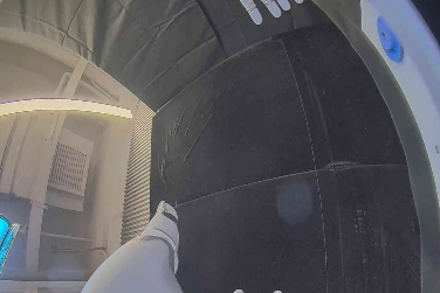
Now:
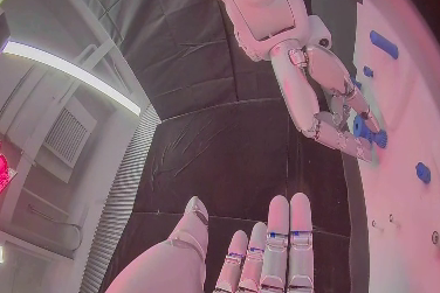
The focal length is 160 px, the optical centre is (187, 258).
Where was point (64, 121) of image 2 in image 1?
[63, 156]
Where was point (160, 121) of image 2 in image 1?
[155, 113]
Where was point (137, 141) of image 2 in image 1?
[137, 143]
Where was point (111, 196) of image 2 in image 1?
[127, 207]
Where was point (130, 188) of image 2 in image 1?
[142, 192]
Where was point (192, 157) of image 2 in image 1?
[197, 133]
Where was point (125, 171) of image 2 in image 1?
[133, 176]
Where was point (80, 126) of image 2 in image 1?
[78, 154]
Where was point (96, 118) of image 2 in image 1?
[92, 139]
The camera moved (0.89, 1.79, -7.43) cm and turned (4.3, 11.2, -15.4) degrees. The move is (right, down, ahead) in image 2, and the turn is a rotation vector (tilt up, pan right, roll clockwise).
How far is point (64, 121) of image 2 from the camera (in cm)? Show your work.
Same point in image 1: (63, 156)
Lens distortion: too large to triangulate
Depth ≈ 126.9 cm
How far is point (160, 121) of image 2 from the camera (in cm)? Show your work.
Same point in image 1: (155, 113)
Lens distortion: too large to triangulate
Depth ≈ 125.4 cm
